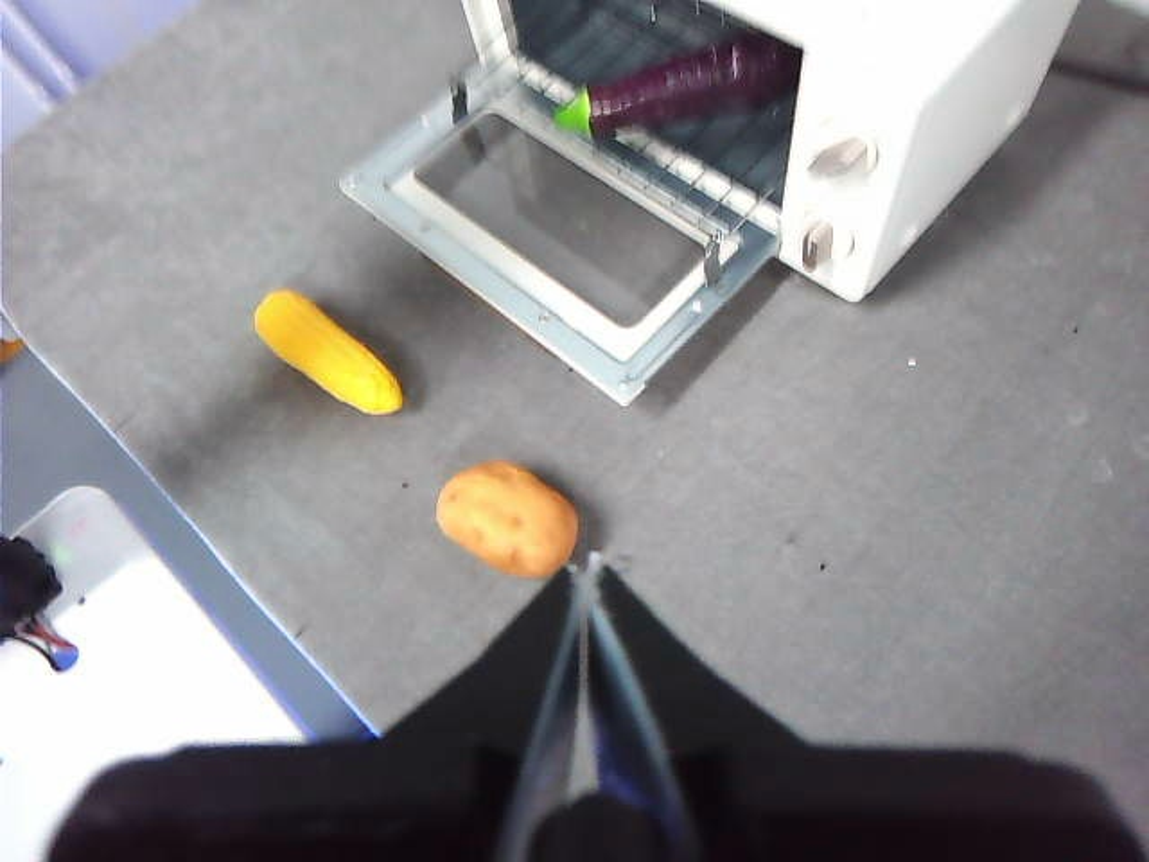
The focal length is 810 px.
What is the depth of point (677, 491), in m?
0.532
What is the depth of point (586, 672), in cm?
12.4
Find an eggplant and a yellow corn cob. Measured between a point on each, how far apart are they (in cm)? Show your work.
Eggplant: pixel (681, 85), depth ≈ 52.5 cm
Yellow corn cob: pixel (327, 351), depth ≈ 56.0 cm
Difference across the image ≈ 29.3 cm
Depth difference = 56.0 − 52.5 = 3.5 cm
Distance = √(difference across the image² + depth difference²) = √(29.3² + 3.5²) = 29.5 cm
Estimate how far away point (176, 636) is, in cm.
52.5
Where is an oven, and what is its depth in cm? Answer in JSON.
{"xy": [934, 108], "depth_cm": 40.5}
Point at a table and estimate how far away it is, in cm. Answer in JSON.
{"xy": [934, 451], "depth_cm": 52.3}
